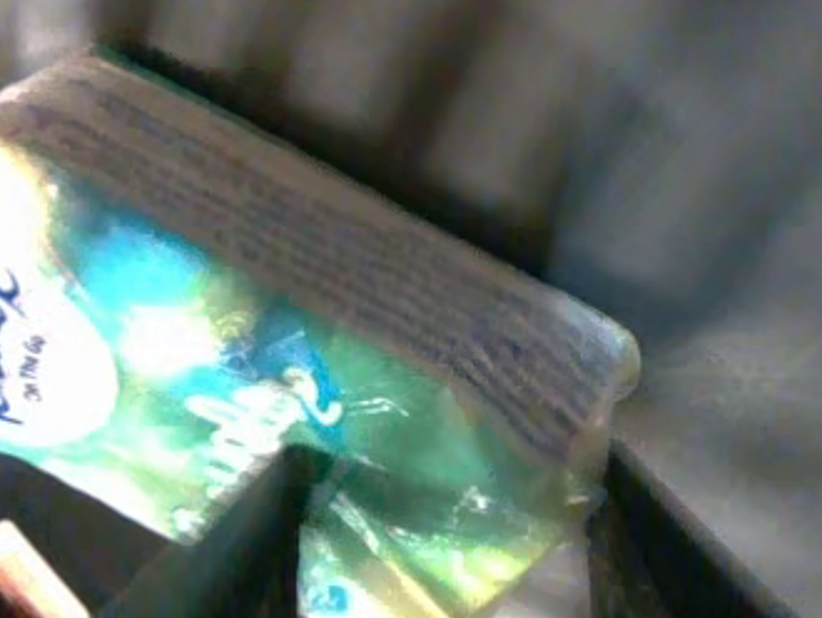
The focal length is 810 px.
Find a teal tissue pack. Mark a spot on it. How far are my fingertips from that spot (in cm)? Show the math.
Where the fingertips would meet: at (442, 485), depth: about 9.5 cm
Teal tissue pack: at (203, 310), depth: about 8.4 cm
Forward = object depth - fingertip depth = 8.4 - 9.5 = -1.1 cm
Right of the fingertips: about -2.5 cm
Down from the fingertips: about -2.2 cm
Straight-line distance = sqrt(forward^2 + right^2 + down^2) = sqrt((-1.1)^2 + (-2.5)^2 + (-2.2)^2) = 3.5 cm
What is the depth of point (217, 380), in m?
0.087
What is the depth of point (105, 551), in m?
0.131
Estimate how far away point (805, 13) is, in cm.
7.4
